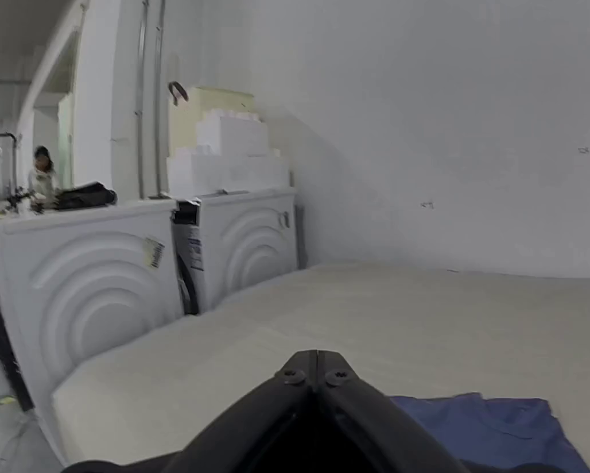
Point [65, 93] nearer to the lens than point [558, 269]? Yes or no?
No.
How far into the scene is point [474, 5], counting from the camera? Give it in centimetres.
96.5 centimeters.
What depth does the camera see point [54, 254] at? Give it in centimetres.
Estimated at 68.0 centimeters.
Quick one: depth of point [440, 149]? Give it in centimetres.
Maybe 119.6 centimeters.
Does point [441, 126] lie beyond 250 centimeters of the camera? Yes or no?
No.
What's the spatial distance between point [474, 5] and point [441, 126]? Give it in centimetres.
I get 55.8 centimeters.
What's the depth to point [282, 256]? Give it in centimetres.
I'd estimate 145.7 centimeters.
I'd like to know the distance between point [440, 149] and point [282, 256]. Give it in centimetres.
My estimate is 81.9 centimeters.
